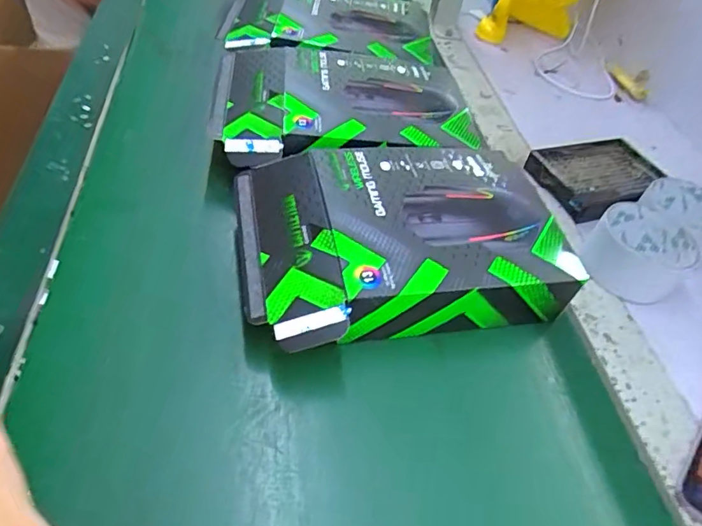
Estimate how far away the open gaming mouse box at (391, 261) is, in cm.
39.6
